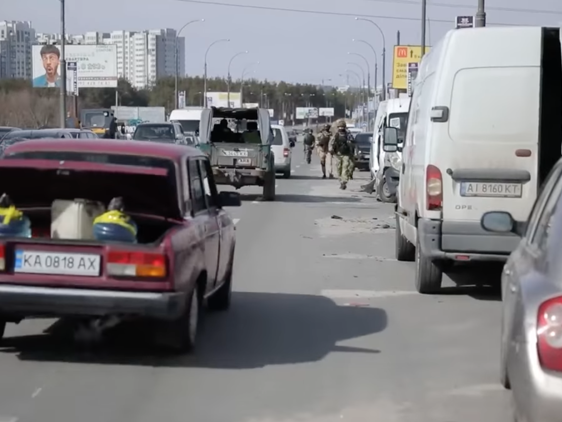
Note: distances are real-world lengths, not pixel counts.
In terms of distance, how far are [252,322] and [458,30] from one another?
349 cm

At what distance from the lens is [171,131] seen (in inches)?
1273

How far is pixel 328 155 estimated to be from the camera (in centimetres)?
3601

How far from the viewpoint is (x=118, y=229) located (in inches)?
291

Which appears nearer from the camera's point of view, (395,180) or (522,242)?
(522,242)

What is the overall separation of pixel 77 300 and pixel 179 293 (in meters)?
0.68

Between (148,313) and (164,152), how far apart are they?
1595 mm

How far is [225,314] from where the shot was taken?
9763 mm

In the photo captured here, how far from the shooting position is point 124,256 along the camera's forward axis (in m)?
7.05

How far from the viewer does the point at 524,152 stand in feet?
33.2

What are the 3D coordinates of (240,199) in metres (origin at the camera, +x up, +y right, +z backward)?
(0.10, -0.37, -9.68)

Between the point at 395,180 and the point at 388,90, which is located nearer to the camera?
the point at 395,180

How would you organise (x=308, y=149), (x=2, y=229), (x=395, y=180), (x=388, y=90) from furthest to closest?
(x=388, y=90)
(x=308, y=149)
(x=395, y=180)
(x=2, y=229)

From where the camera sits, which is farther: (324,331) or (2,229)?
(324,331)

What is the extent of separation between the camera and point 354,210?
2363 centimetres

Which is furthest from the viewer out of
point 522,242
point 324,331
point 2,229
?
point 324,331

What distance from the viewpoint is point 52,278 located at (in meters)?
7.09

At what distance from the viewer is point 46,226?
27.9 feet

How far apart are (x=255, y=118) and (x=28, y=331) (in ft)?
64.4

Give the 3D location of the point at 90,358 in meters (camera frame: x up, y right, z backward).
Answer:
(-1.06, -1.38, -7.71)

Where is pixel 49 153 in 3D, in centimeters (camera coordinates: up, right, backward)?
(44, -180, -833)

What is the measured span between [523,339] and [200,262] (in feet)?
11.5

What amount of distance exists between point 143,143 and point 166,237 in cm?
167
